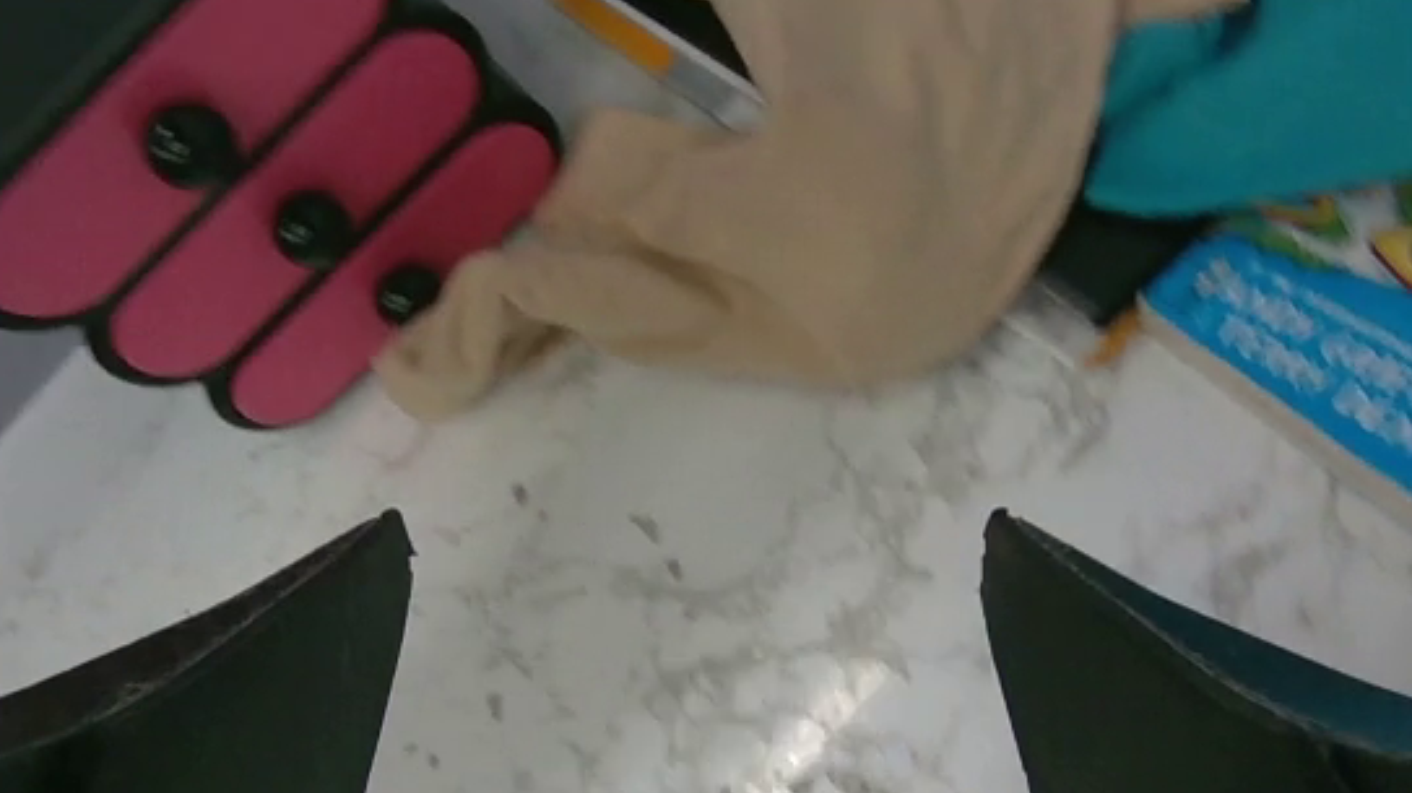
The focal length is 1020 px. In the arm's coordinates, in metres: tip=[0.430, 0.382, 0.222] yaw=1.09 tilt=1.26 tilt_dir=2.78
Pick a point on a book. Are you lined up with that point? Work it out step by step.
Book: at (1371, 313)
Spot straight below the gripper: (923, 683)
Error right in the picture ≈ 0.149 m
Error up in the picture ≈ 0.100 m
Picture right, in the arm's axes = (cos(yaw), sin(yaw)) = (cos(1.09), sin(1.09)) = (0.462, 0.887)
Picture up, in the arm's axes = (-sin(yaw), cos(yaw)) = (-0.887, 0.462)
Move = error right × picture right + error up × picture up = 0.149 × (0.462, 0.887) + 0.100 × (-0.887, 0.462) = (-0.020, 0.178) m
Goal = tip + move = (0.430, 0.382) + (-0.020, 0.178) = (0.410, 0.560) m
Distance to move = √((-0.020)² + 0.178²) = 0.179 m
Lined up (within 0.02 m)? 0.179 ≥ 0.02, so no
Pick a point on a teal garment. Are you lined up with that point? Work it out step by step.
Teal garment: at (1382, 58)
Spot straight below the gripper: (923, 683)
Error right in the picture ≈ 0.156 m
Error up in the picture ≈ 0.162 m
Picture right, in the arm's axes = (cos(yaw), sin(yaw)) = (cos(1.09), sin(1.09)) = (0.462, 0.887)
Picture up, in the arm's axes = (-sin(yaw), cos(yaw)) = (-0.887, 0.462)
Move = error right × picture right + error up × picture up = 0.156 × (0.462, 0.887) + 0.162 × (-0.887, 0.462) = (-0.072, 0.213) m
Goal = tip + move = (0.430, 0.382) + (-0.072, 0.213) = (0.358, 0.595) m
Distance to move = √((-0.072)² + 0.213²) = 0.225 m
Lined up (within 0.02 m)? 0.225 ≥ 0.02, so no
